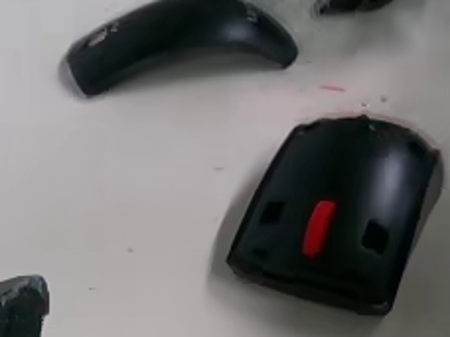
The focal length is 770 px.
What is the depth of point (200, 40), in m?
0.367
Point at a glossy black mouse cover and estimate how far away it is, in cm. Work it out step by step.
Location: (346, 192)
Endpoints: (263, 177), (413, 238)
Apparent span = √((413 - 263)² + (238 - 177)²) = 162 px
Actual span ≈ 5.7 cm
Depth = focal length · actual span / apparent span = 770 · 5.7 / 162 = 27.1 cm
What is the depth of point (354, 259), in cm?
24.5
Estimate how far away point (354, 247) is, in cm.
24.7
